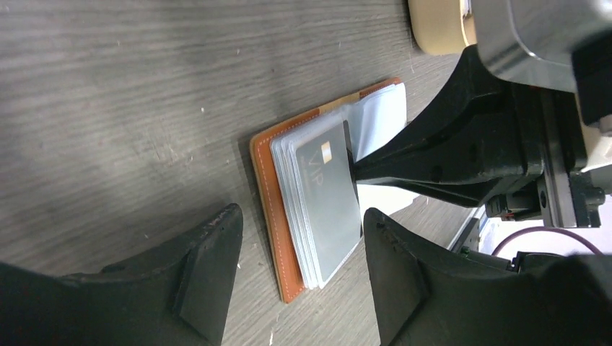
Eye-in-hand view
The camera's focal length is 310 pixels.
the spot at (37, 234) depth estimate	4 inches.
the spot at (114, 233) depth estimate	4 inches.
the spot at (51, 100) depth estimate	4 inches.
